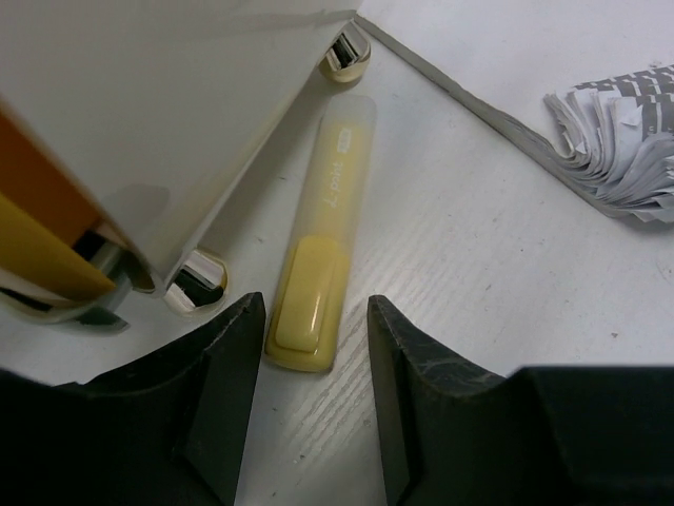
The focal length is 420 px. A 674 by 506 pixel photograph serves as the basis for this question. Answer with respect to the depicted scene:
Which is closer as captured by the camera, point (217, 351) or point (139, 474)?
point (139, 474)

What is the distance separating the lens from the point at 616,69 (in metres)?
0.19

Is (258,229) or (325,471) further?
(258,229)

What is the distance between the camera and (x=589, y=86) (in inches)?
6.54

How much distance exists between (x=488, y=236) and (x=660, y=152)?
6.3 cm

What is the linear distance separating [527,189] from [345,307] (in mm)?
91

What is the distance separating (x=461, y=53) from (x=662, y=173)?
0.339 feet

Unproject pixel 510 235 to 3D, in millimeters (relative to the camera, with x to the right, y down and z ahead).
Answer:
(71, -8, 162)

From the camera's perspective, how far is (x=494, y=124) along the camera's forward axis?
0.18 m

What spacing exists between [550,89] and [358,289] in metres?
0.13

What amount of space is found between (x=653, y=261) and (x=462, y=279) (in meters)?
0.07

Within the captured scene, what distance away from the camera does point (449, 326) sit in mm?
149

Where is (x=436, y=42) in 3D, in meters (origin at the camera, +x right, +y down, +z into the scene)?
(0.053, -0.106, 0.203)

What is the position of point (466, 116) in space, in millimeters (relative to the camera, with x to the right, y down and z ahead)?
(62, -64, 188)

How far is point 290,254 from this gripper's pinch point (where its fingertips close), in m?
0.02

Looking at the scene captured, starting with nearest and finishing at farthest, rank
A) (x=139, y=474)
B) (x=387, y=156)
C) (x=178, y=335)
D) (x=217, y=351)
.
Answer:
(x=139, y=474), (x=217, y=351), (x=178, y=335), (x=387, y=156)

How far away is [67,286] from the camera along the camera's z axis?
54mm

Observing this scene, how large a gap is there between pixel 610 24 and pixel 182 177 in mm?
234

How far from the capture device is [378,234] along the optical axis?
0.544 ft

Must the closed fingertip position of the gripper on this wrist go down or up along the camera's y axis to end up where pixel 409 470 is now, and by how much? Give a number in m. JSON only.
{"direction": "down", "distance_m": 0.021}

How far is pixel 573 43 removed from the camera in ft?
0.65

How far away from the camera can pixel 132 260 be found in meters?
0.06

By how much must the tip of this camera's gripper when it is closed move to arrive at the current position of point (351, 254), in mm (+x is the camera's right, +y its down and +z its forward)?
(14, -18, 9)

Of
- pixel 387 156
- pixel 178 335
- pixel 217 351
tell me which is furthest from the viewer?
pixel 387 156

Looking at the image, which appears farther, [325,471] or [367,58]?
[367,58]

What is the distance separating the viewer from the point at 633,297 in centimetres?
15.0

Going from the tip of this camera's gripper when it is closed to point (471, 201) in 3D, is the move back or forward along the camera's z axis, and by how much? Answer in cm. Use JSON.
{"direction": "forward", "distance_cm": 2.0}
